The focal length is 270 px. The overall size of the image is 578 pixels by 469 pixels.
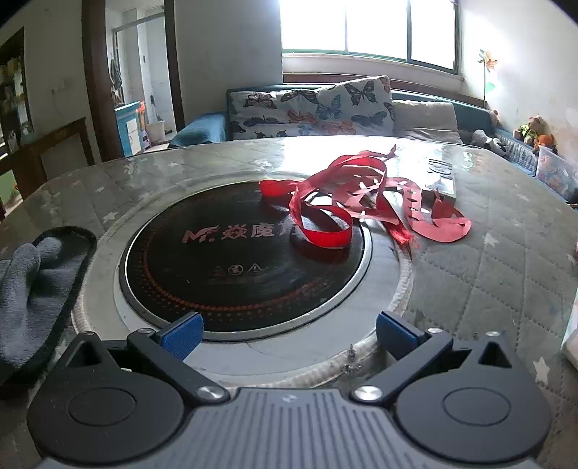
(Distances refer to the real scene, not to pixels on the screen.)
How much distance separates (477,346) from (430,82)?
3000 mm

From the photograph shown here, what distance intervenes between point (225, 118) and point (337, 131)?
0.71 meters

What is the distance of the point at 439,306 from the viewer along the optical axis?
15.5 centimetres

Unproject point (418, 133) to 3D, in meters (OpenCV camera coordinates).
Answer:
(0.864, -0.797, 1.538)

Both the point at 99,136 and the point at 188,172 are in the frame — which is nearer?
the point at 188,172

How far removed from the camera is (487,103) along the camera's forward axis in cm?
175.7

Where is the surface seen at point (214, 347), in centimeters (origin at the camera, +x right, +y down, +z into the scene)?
(-4.4, 5.5, 14.3)

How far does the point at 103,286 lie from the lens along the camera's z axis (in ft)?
0.59

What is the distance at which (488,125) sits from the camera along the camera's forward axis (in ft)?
5.42

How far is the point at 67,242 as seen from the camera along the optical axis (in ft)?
0.74

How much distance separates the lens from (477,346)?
2.73 inches

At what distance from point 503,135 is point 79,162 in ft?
11.84

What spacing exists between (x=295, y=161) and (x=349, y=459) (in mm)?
375

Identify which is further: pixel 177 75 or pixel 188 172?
pixel 177 75

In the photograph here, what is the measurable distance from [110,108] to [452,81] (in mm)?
3356

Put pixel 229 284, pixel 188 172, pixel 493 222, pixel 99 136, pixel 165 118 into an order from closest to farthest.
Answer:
pixel 229 284 < pixel 493 222 < pixel 188 172 < pixel 99 136 < pixel 165 118

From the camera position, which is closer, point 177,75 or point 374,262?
point 374,262

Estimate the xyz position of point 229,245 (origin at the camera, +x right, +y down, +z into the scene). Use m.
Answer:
(-0.051, -0.005, 0.220)

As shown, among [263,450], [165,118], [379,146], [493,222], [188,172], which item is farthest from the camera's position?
[165,118]

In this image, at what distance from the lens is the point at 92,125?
1.59 m

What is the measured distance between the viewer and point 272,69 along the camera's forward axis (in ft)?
5.10

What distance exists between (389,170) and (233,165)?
0.719 ft

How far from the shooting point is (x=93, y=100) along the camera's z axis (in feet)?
4.81
